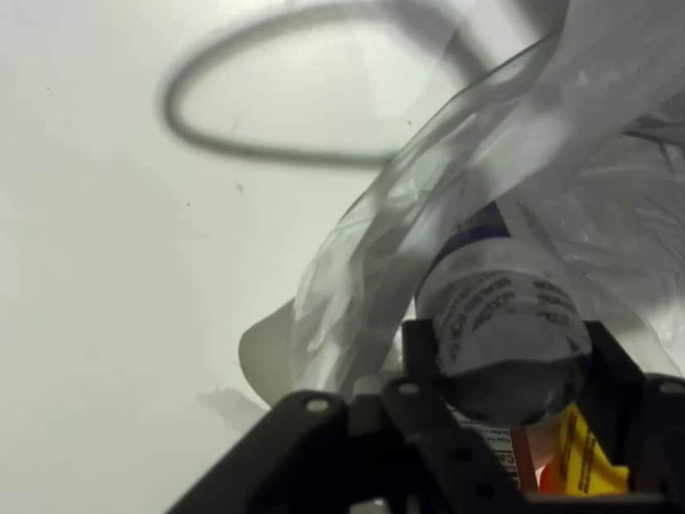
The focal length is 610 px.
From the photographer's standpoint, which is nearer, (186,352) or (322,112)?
(322,112)

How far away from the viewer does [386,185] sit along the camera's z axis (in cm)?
21.4

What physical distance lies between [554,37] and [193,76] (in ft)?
0.389

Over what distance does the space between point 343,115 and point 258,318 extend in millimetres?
94

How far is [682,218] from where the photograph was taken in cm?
20.7

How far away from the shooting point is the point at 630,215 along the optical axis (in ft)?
0.687

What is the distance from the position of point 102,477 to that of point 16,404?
0.186 feet

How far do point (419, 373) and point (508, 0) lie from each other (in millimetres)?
123

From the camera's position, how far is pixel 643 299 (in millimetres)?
221

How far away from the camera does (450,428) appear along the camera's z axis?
0.339ft

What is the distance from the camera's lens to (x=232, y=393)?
0.922 ft

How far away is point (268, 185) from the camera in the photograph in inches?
8.98

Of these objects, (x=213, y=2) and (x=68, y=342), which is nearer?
(x=213, y=2)

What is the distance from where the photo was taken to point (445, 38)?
0.196 m

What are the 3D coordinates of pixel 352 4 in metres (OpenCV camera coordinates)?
(0.004, -0.079, 0.195)

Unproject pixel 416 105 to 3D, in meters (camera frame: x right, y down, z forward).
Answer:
(0.025, -0.051, 0.207)

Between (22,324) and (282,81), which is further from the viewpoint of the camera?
(22,324)
